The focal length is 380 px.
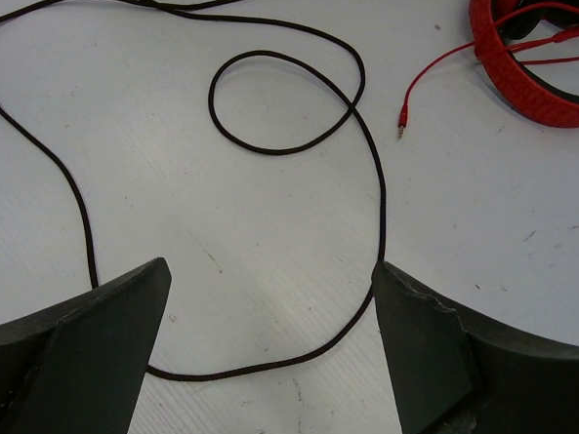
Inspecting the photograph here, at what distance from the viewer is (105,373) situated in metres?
0.097

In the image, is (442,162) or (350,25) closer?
(442,162)

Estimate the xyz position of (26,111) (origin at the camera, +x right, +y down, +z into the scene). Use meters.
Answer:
(-0.226, -0.091, 0.326)

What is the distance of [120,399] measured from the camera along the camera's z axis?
10.5 centimetres

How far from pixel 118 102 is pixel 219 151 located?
0.333ft

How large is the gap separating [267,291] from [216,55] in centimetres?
22.7

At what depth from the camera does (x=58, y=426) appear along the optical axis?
7.7cm

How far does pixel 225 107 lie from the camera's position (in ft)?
1.120

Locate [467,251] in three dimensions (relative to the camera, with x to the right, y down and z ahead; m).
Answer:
(0.144, 0.028, 0.310)

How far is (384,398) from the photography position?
26.5 centimetres

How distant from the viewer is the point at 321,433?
0.832 ft

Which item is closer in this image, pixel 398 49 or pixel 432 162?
pixel 432 162

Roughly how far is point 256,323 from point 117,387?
177 millimetres

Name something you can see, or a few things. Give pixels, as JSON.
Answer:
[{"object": "cable", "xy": [383, 191]}]

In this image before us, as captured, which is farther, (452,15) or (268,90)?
(452,15)

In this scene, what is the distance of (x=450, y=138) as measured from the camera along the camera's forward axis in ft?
1.142

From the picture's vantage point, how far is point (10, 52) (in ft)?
1.134

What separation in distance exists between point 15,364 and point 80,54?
0.366 metres
